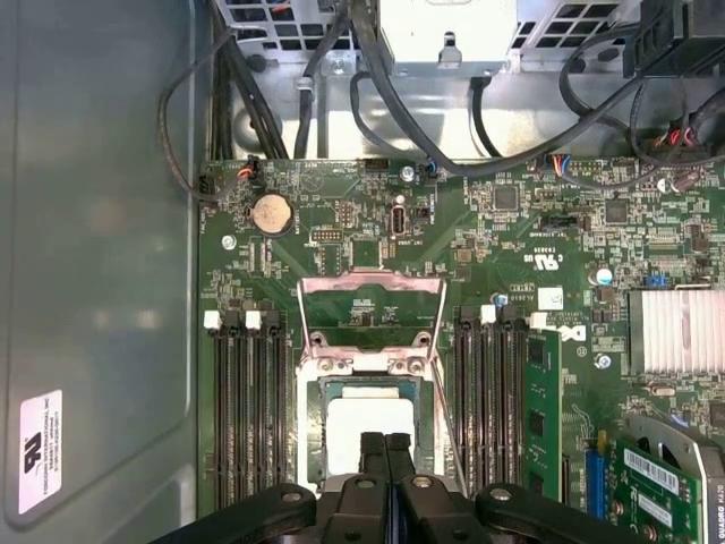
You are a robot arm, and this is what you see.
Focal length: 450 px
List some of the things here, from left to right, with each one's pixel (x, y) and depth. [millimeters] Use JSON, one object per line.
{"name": "black cable", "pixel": [178, 176], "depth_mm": 205}
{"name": "black RAM slot", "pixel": [222, 461], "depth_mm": 231}
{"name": "black RAM slot", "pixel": [237, 426], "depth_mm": 231}
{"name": "black RAM slot", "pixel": [278, 363], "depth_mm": 232}
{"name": "black cable", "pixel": [340, 25], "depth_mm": 218}
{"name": "black cable", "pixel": [366, 36], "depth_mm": 168}
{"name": "black cable", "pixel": [387, 150], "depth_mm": 249}
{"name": "black RAM slot", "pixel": [468, 326], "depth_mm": 228}
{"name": "black cable", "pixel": [478, 84], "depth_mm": 244}
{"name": "black RAM slot", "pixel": [486, 388], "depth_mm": 230}
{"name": "black RAM slot", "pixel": [497, 393], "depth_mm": 229}
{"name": "black RAM slot", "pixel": [512, 339], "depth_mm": 229}
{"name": "green motherboard", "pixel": [513, 322], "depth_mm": 226}
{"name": "black cable", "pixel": [572, 101], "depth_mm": 225}
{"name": "silver heat sink", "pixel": [673, 331], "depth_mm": 223}
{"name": "black cable", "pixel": [715, 105], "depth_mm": 220}

